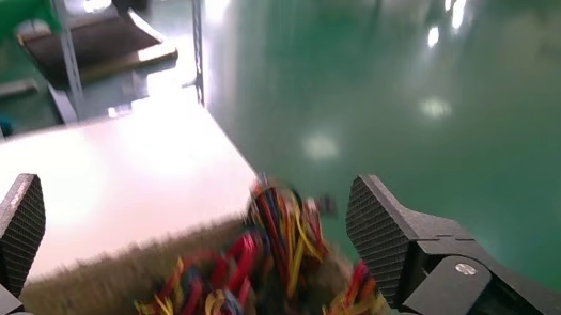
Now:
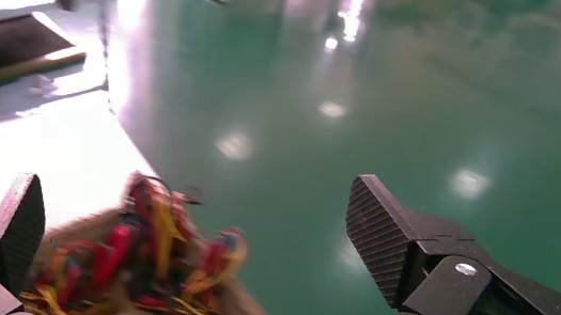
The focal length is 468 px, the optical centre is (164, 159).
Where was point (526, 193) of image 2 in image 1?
out of view
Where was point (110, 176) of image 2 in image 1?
[210, 179]
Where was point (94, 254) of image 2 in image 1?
[213, 267]
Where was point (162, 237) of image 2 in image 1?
[294, 252]
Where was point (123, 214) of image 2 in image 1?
[244, 224]
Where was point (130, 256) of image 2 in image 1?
[256, 272]
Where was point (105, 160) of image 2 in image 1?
[202, 161]
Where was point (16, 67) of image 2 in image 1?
[108, 67]
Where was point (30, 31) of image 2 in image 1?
[122, 31]
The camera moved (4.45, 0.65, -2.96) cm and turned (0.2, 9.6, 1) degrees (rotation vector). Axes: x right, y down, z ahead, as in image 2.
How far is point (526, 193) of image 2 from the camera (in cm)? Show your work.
Match in image 1: out of view, so can't triangulate
Depth by eye ≈ 183.4 cm
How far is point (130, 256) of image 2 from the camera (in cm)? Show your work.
Match in image 1: (256, 272)
Lens distortion: small
Corrected for the turn = (256, 272) rotated by (-0.2, -9.6, -1) degrees = (178, 271)
Shift in x = 178 - 130 = 48 px
Pixels from centre = 178 - 164 = 14 px
Depth = (focal length × move right - pixels from centre × move ahead) / shift = (468 × 4.45 - 14 × (-2.96)) / 48 = (2082.6 - (-41.44)) / 48 = 2124.04 / 48 = 44.3 cm
